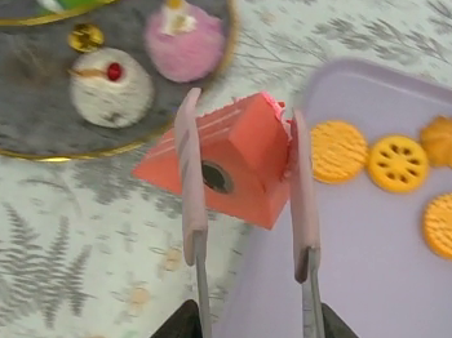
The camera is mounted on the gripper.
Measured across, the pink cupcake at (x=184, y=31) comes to 0.057 m.
